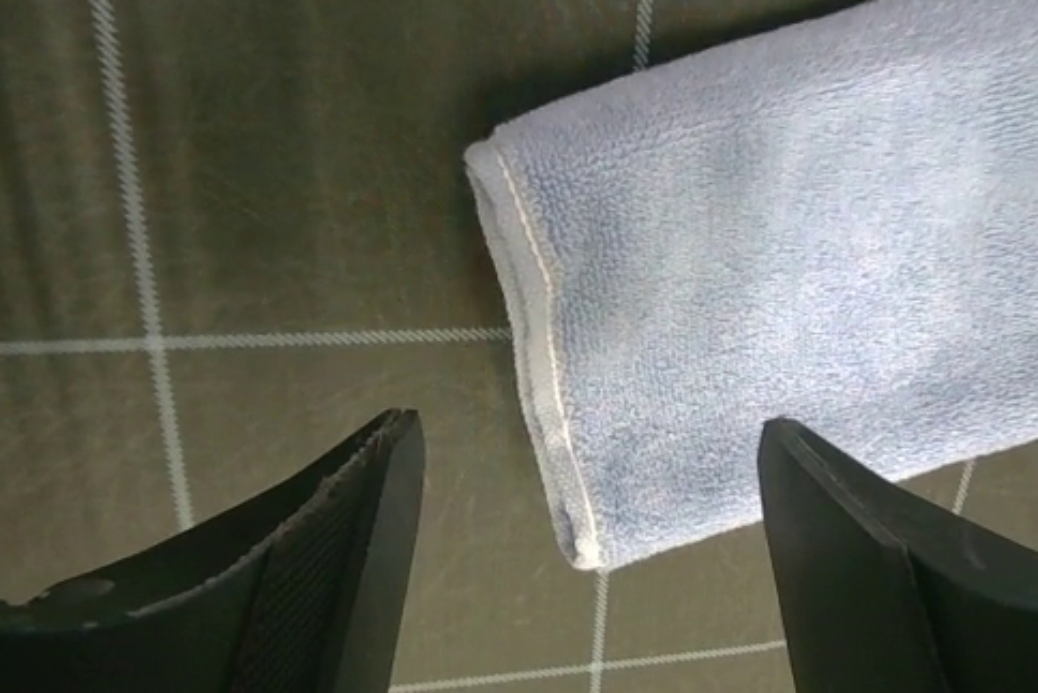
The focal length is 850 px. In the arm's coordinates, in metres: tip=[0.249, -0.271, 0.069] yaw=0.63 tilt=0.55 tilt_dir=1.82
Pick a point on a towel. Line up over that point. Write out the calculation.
Towel: pixel (933, 226)
Spot straight below the gripper: (557, 369)
Error right in the picture ~ 0.088 m
Error up in the picture ~ 0.025 m
Picture right, in the arm's axes = (cos(yaw), sin(yaw)) = (cos(0.63), sin(0.63)) = (0.808, 0.589)
Picture up, in the arm's axes = (-sin(yaw), cos(yaw)) = (-0.589, 0.808)
Move = error right * picture right + error up * picture up = 0.088 * (0.808, 0.589) + 0.025 * (-0.589, 0.808) = (0.056, 0.072) m
Target = tip + move = (0.249, -0.271) + (0.056, 0.072) = (0.305, -0.199) m
Length of the move = sqrt(0.056**2 + 0.072**2) = 0.091 m
Lined up before moving (within 0.02 m)? 0.091 >= 0.02, so no
